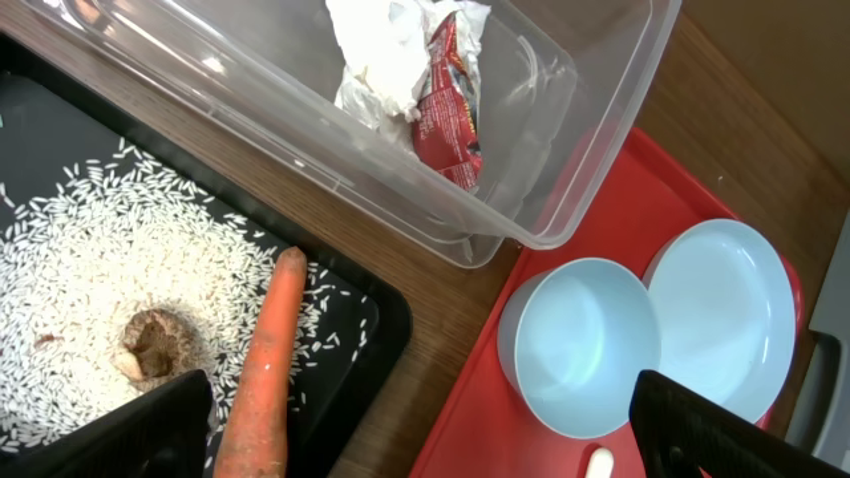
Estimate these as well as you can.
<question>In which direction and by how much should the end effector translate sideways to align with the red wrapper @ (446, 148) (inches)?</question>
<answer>Close to 0.5 inches to the right.</answer>
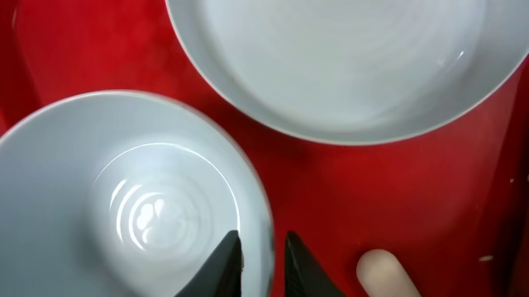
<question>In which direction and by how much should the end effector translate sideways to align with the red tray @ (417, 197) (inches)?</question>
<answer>Close to 3.2 inches to the right.</answer>
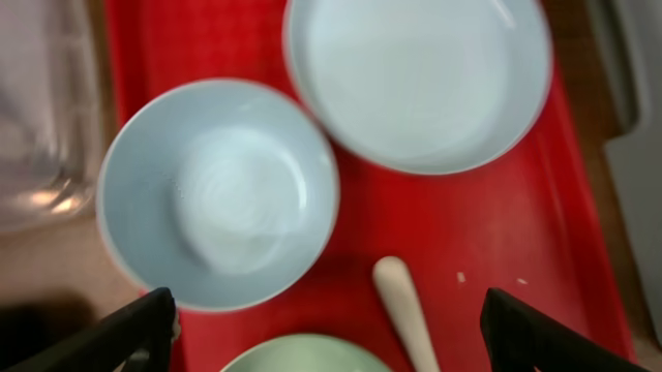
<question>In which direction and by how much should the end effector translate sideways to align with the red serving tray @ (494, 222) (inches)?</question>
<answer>Close to 4.6 inches to the right.</answer>
